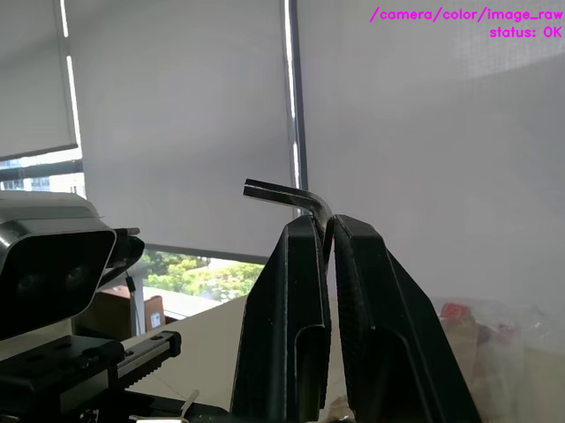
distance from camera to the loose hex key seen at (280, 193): 10.3 cm.
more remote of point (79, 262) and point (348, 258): Point (79, 262).
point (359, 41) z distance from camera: 71.8 cm.
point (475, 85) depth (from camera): 60.9 cm.
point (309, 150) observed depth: 82.8 cm.
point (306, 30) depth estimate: 78.2 cm.
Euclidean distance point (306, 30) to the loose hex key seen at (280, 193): 79.3 cm.
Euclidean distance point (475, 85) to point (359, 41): 24.7 cm.
